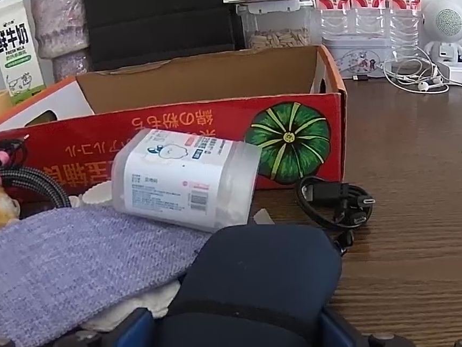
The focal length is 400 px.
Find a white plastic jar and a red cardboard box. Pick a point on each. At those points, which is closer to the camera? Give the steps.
White plastic jar: at (191, 180), depth ≈ 21.7 cm
Red cardboard box: at (280, 100), depth ≈ 24.7 cm
Comparison: 21.7 < 24.7
Answer: white plastic jar
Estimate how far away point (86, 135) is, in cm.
27.8
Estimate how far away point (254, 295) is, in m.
0.137
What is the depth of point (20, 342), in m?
0.141
